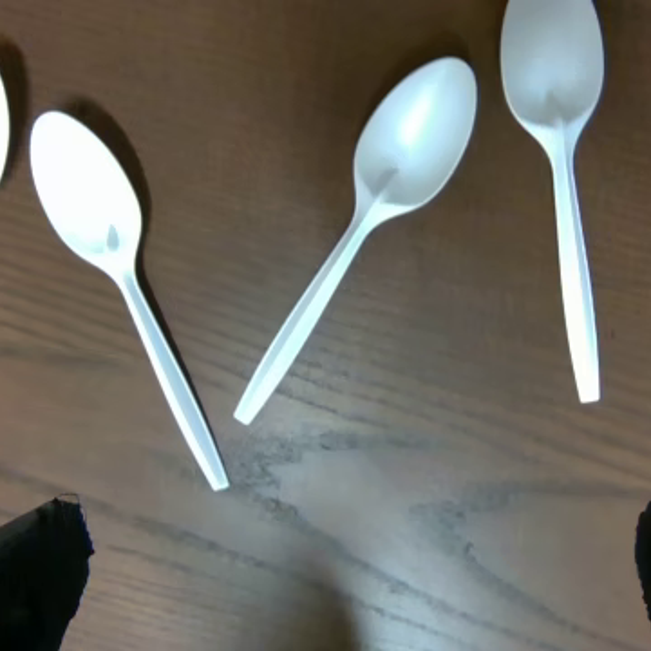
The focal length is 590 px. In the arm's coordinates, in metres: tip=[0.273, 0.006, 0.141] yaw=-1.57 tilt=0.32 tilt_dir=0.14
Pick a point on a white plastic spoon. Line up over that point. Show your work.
White plastic spoon: at (416, 132)
Where the gripper would land: (368, 356)
Gap right in the picture ≈ 0.017 m
Gap up in the picture ≈ 0.089 m
Picture right, in the arm's axes = (cos(yaw), sin(yaw)) = (cos(-1.57), sin(-1.57)) = (0.001, -1.000)
Picture up, in the arm's axes = (-sin(yaw), cos(yaw)) = (1.000, 0.001)
Move = gap right * picture right + gap up * picture up = 0.017 * (0.001, -1.000) + 0.089 * (1.000, 0.001) = (0.089, -0.017) m
Target = tip + move = (0.273, 0.006) + (0.089, -0.017) = (0.362, -0.011) m
Distance to move = sqrt(0.089^2 + (-0.017)^2) = 0.091 m
Already lined up (within 0.02 m)? 0.091 >= 0.02, so no
